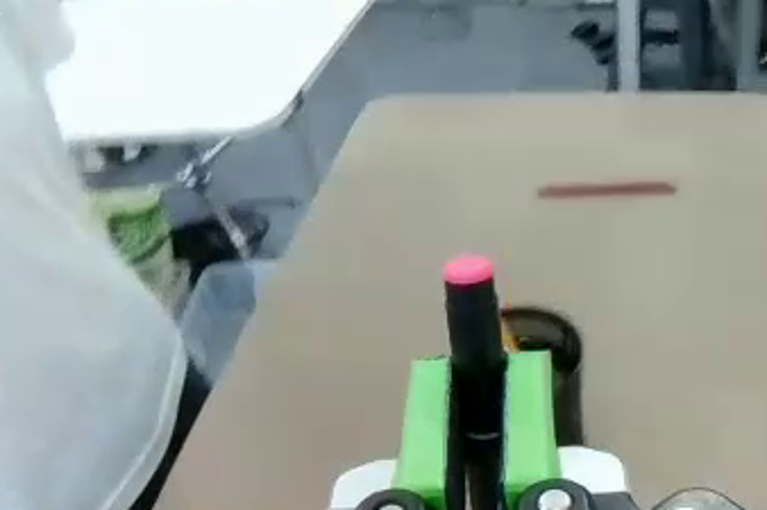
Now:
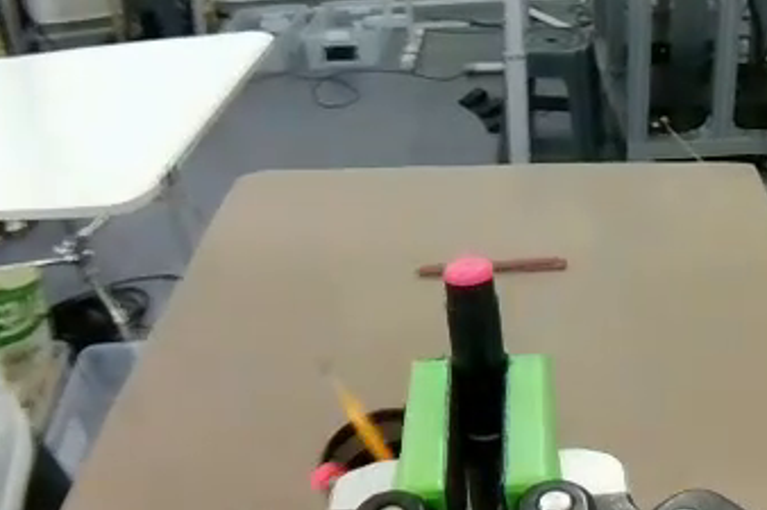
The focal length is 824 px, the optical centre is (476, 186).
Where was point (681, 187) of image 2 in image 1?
out of view
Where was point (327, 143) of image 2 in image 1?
[440, 71]
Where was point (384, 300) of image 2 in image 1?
[504, 215]
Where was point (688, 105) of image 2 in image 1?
out of view
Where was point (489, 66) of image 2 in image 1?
out of view
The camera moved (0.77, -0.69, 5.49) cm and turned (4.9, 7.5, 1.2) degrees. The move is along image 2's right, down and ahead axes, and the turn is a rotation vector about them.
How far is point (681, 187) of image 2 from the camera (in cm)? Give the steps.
In image 1: out of view, so can't triangulate
Depth by eye ≈ 87.8 cm
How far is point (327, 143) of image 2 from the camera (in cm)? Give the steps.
In image 1: (440, 71)
Lens distortion: small
Without the rotation = (440, 71) rotated by (-4.9, -7.5, -1.2) degrees = (330, 143)
Disparity in x = 330 - 327 = 3 px, too small to triangulate
Depth by eye ≈ 312.8 cm
